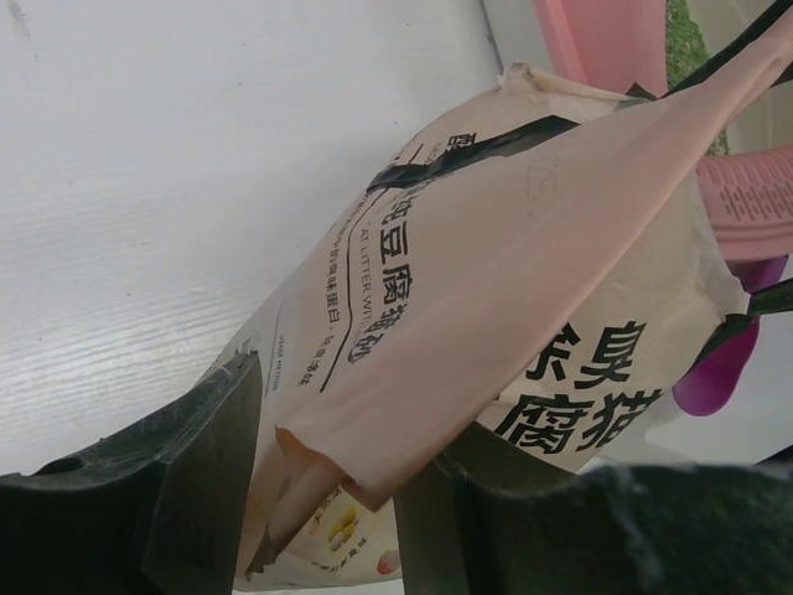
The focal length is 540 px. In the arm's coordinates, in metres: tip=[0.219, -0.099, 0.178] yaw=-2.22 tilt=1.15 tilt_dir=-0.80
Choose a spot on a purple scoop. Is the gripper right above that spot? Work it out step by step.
Purple scoop: at (703, 389)
Where the gripper would land: (242, 399)
Error right in the picture ≈ 0.318 m
Error up in the picture ≈ 0.011 m
Picture right, in the arm's axes = (cos(yaw), sin(yaw)) = (cos(-2.22), sin(-2.22)) = (-0.605, -0.797)
Picture up, in the arm's axes = (-sin(yaw), cos(yaw)) = (0.797, -0.605)
Move = error right * picture right + error up * picture up = 0.318 * (-0.605, -0.797) + 0.011 * (0.797, -0.605) = (-0.184, -0.260) m
New position = tip + move = (0.219, -0.099) + (-0.184, -0.260) = (0.035, -0.359) m
Distance to move = sqrt((-0.184)^2 + (-0.260)^2) = 0.319 m
Lined up (within 0.02 m)? 0.319 >= 0.02, so no
